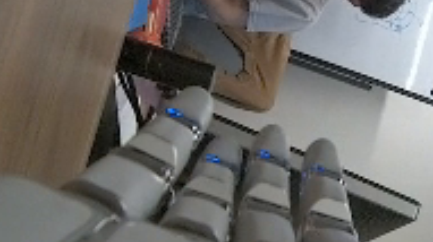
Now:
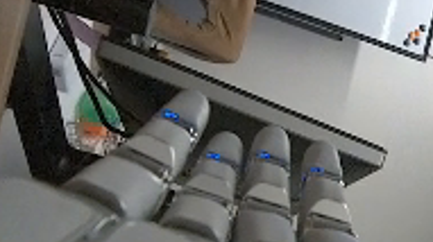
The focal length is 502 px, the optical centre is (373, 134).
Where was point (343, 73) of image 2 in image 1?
[370, 122]
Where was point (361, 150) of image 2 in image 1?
[391, 201]
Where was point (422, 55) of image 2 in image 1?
out of view
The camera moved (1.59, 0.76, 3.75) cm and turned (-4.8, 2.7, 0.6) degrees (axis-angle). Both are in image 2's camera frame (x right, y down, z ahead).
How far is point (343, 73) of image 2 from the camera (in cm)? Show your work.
Match in image 1: (370, 122)
Lens distortion: small, but non-square pixels can throw off triangulation
Depth ≈ 218.3 cm
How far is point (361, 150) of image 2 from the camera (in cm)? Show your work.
Match in image 1: (391, 201)
Lens distortion: small, but non-square pixels can throw off triangulation
Depth ≈ 65.2 cm
